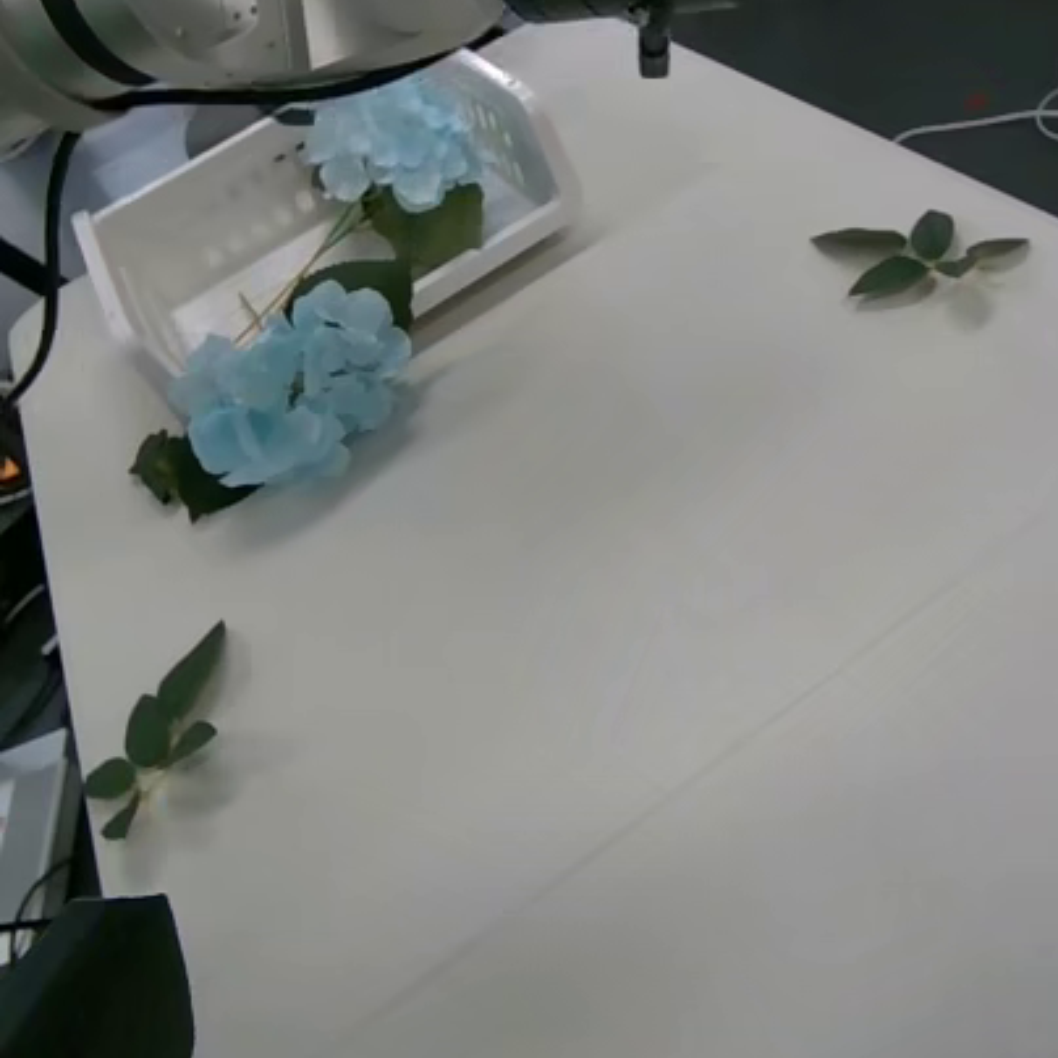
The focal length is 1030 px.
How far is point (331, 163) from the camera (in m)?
0.791
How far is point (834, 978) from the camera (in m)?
0.428
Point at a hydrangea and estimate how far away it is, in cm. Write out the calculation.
Location: (420, 142)
Endpoints: (320, 175), (470, 129)
Apparent size = √((470 − 320)² + (175 − 129)²) = 157 px
Real size ≈ 12.2 cm
Distance from the camera = focal length × real size ÷ apparent size = 1030 × 12.2 ÷ 157 = 80.0 cm
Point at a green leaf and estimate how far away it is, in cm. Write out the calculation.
Location: (182, 690)
Endpoints: (167, 712), (222, 620)
Apparent size = √((222 − 167)² + (712 − 620)²) = 107 px
Real size ≈ 6.6 cm
Distance from the camera = focal length × real size ÷ apparent size = 1030 × 6.6 ÷ 107 = 63.5 cm
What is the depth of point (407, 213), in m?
0.820
